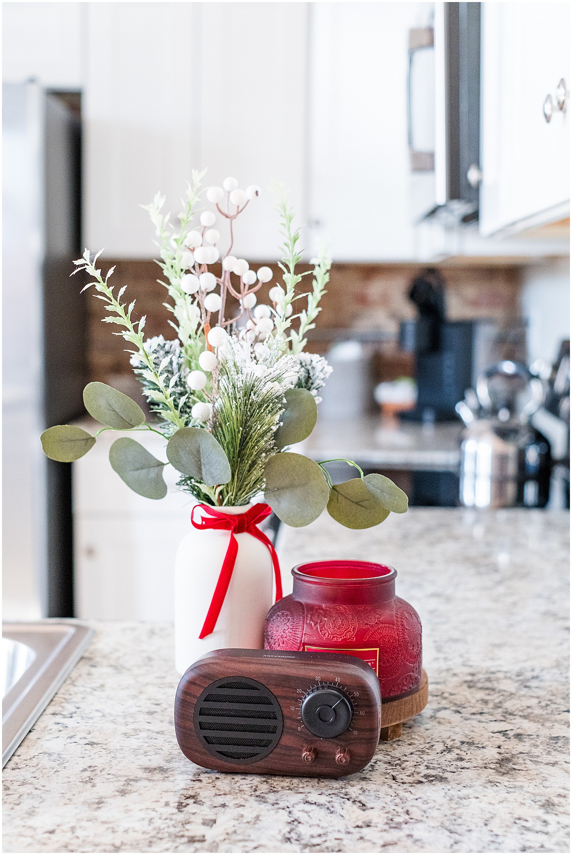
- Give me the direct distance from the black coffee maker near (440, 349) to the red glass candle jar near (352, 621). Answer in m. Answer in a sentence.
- The Euclidean distance from the black coffee maker near (440, 349) to the red glass candle jar near (352, 621) measures 1.96 m.
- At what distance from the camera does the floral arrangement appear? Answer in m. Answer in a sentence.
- The image puts the floral arrangement at a depth of 1.02 m.
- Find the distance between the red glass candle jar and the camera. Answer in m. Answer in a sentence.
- From the look of it, the red glass candle jar is 1.00 m from the camera.
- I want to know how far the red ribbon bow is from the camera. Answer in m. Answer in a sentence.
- In this image, the depth of the red ribbon bow is roughly 1.05 m.
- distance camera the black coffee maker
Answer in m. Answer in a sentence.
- The scene depth at the black coffee maker is 2.90 m.
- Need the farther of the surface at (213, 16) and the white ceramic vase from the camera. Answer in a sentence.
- Between the white ceramic vase and the surface at (213, 16), the one that lies farther from the camera is the surface at (213, 16).
